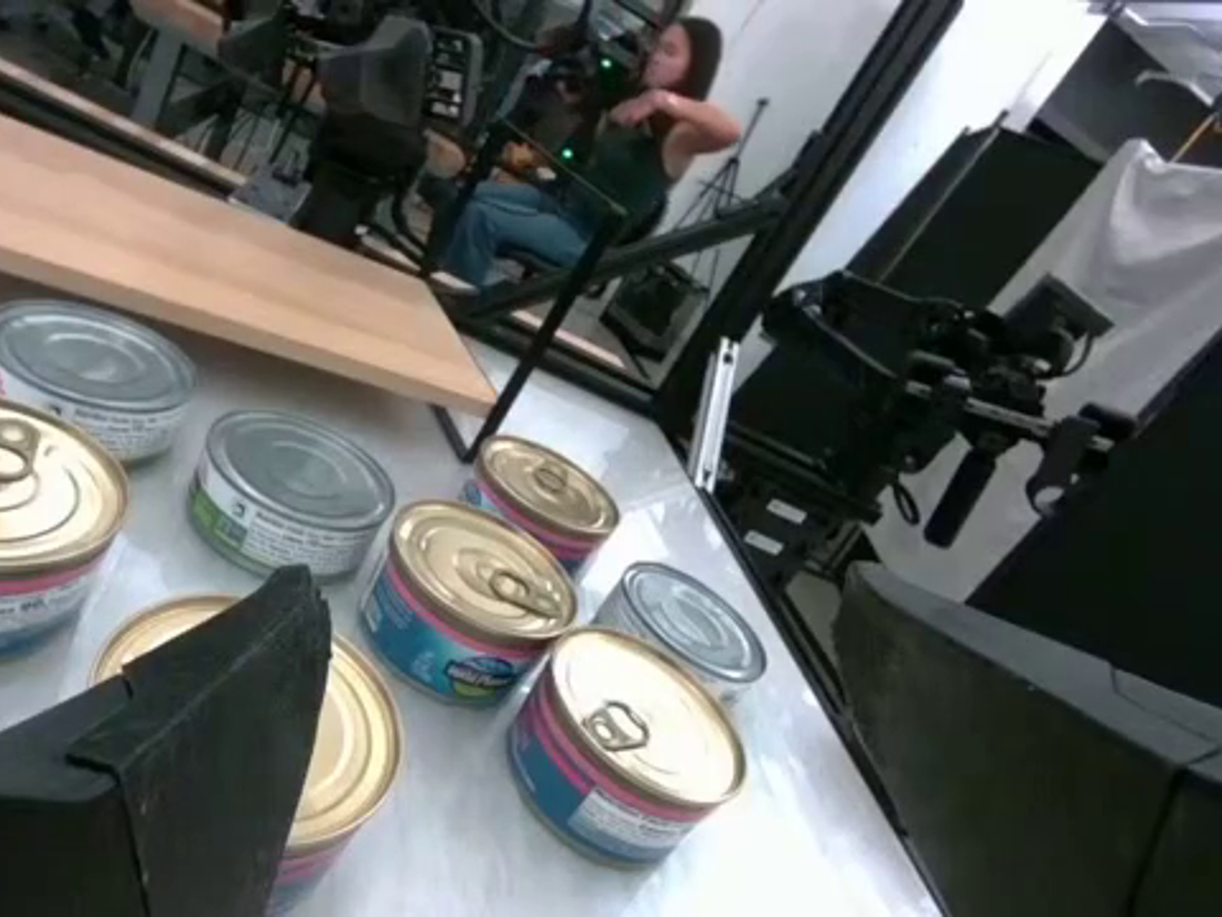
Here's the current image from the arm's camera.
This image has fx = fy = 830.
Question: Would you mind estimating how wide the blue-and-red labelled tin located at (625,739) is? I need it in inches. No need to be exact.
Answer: 3 inches, roughly.

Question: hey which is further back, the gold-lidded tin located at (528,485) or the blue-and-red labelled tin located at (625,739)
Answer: the gold-lidded tin

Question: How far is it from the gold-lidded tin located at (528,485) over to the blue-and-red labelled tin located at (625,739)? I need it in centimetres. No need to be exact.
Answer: They're about 14 centimetres apart.

